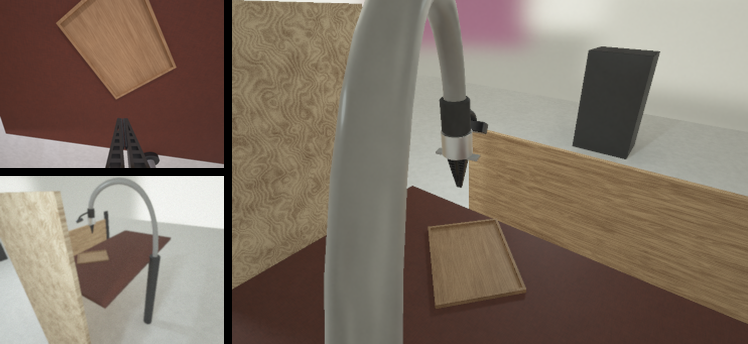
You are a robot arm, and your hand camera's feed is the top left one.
From the camera's viewpoint, the farther of the tray at <119, 42> and the surface at <137, 101> is the surface at <137, 101>.
In camera coordinates, the surface at <97, 61> has a depth of 12.3 inches.
For the surface at <222, 133> versus the surface at <202, 96>, the deeper object is the surface at <222, 133>.
In this image, the depth of the surface at <138, 80> is roughly 13.4 inches.
